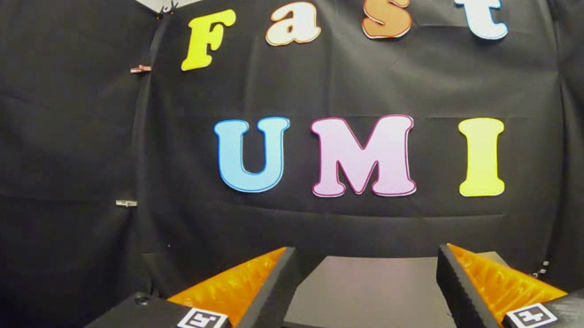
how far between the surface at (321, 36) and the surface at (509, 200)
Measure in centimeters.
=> 97.8 cm.
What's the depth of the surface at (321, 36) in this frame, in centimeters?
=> 101.2 cm.
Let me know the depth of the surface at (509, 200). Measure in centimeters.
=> 76.3 cm.
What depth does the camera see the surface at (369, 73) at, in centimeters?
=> 93.7 cm.
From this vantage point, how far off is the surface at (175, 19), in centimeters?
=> 132.1 cm.
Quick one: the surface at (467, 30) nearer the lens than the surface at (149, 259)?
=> Yep.
